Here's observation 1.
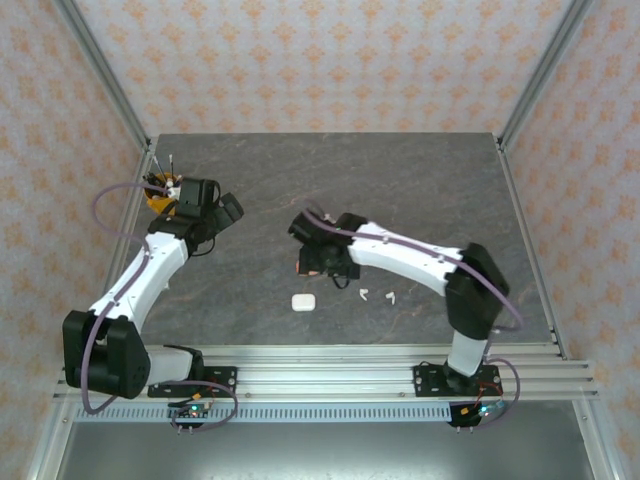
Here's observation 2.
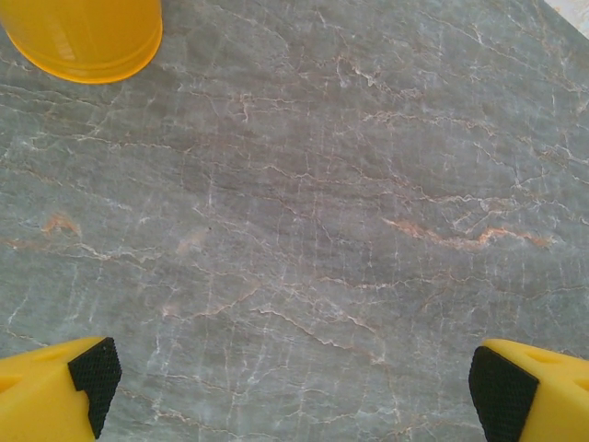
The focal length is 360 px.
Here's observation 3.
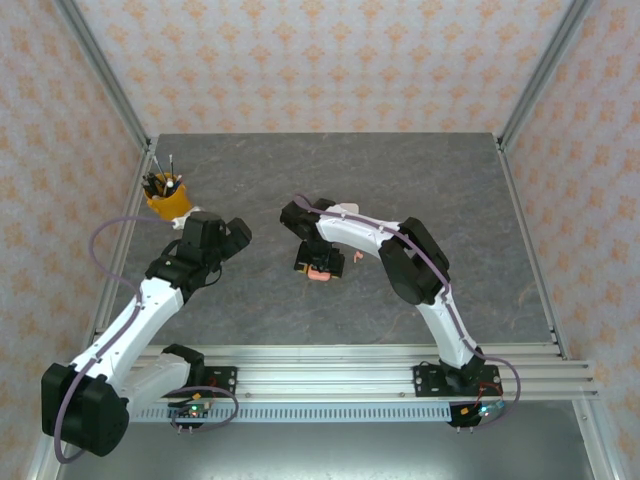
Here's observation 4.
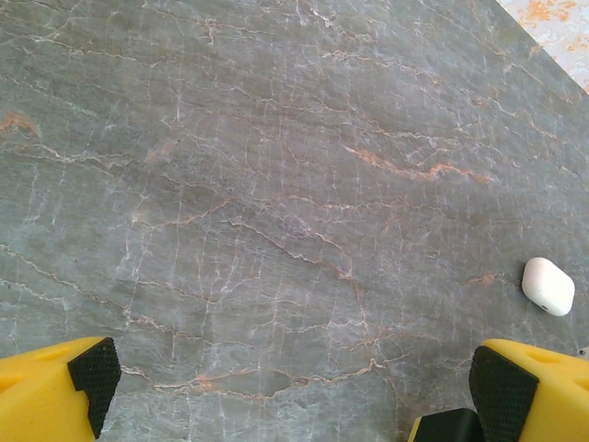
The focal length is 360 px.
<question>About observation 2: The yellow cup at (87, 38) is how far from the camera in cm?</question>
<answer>19.1</answer>
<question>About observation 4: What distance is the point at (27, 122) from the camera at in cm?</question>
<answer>20.1</answer>
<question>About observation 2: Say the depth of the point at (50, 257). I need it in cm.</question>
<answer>20.8</answer>
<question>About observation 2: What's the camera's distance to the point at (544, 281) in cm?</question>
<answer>32.0</answer>
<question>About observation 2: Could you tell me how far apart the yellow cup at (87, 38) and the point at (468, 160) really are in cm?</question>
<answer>29.5</answer>
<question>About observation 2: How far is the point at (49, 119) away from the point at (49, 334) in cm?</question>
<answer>12.8</answer>
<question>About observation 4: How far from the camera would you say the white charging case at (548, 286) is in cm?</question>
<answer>34.3</answer>
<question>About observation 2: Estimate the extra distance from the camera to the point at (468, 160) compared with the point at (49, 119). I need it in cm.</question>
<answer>9.6</answer>
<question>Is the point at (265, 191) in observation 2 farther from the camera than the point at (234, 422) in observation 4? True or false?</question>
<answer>True.</answer>
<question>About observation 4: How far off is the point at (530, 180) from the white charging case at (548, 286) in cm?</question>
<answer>12.4</answer>
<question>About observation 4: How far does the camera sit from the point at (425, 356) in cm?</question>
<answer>28.9</answer>
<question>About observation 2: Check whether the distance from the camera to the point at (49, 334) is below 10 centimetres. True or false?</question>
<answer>False.</answer>
